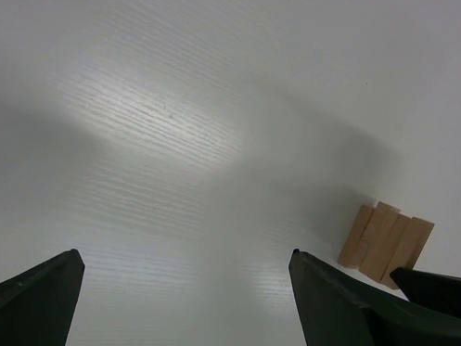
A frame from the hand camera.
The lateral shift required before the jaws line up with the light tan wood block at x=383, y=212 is 0.205 metres right.
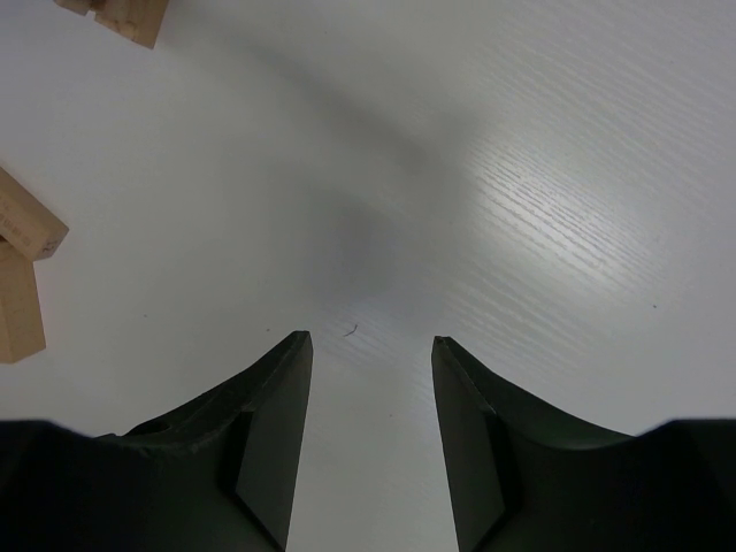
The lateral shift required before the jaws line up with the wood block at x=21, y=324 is 0.217 metres left.
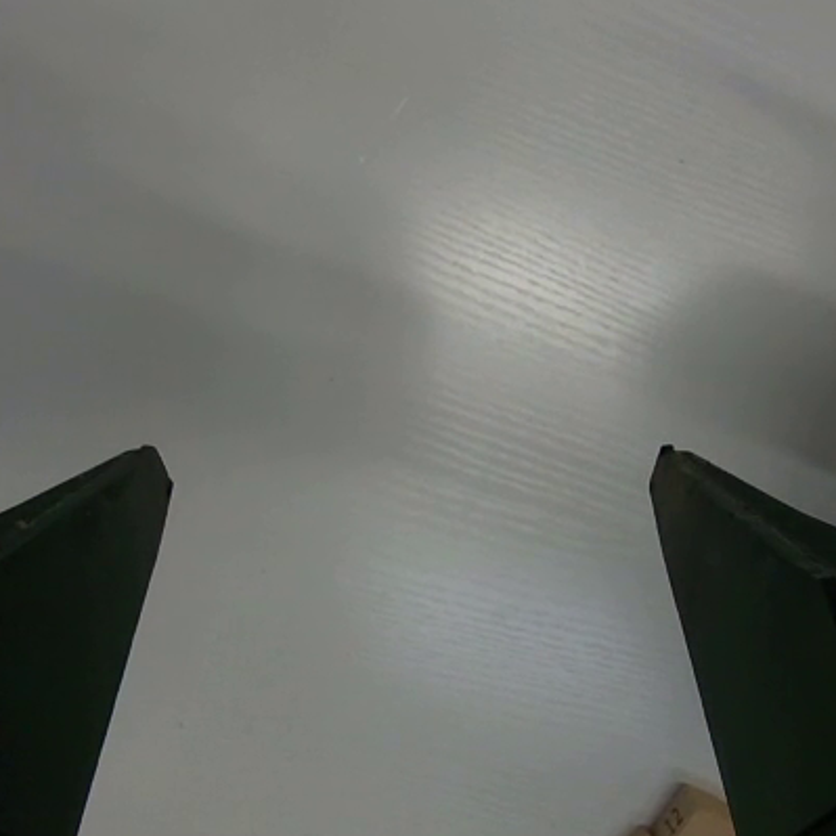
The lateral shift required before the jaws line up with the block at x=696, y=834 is 0.107 metres right.
